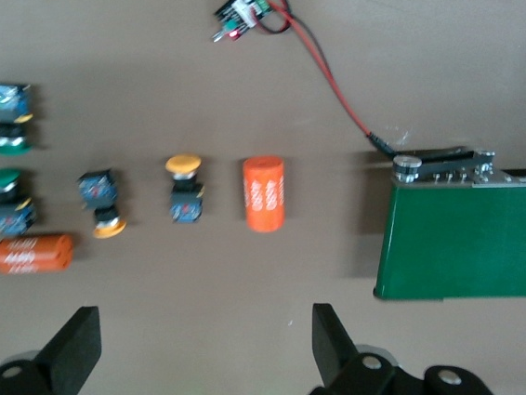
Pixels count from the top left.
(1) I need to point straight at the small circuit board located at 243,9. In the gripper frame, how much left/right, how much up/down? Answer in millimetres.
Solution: right 21 and up 213
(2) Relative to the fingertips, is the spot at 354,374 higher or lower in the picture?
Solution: lower
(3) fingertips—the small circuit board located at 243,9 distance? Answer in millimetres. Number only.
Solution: 308
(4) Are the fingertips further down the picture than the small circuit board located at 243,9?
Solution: yes
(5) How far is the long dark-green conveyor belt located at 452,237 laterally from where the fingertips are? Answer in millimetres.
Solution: right 260
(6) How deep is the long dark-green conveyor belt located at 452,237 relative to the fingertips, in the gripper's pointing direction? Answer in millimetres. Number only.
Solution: 240
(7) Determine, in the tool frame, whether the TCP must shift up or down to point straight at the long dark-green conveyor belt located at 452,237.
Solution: down
